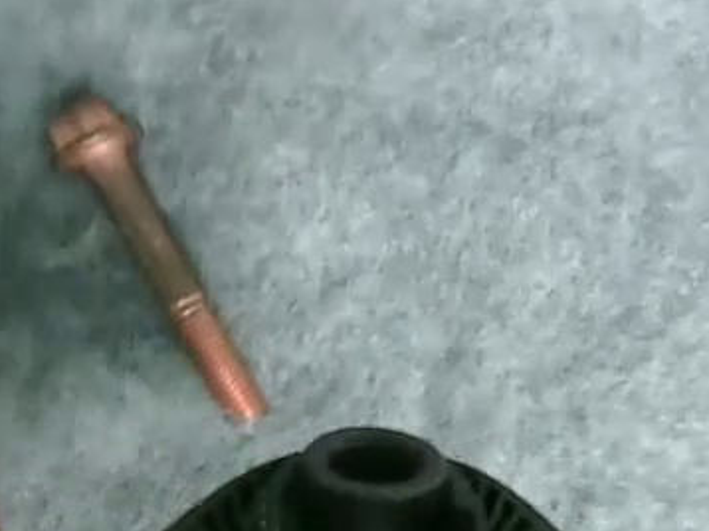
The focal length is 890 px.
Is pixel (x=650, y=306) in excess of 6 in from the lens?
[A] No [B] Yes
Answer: B
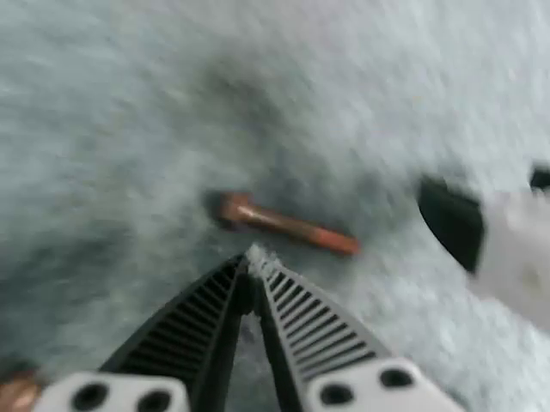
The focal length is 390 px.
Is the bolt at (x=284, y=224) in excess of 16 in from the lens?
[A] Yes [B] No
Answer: B
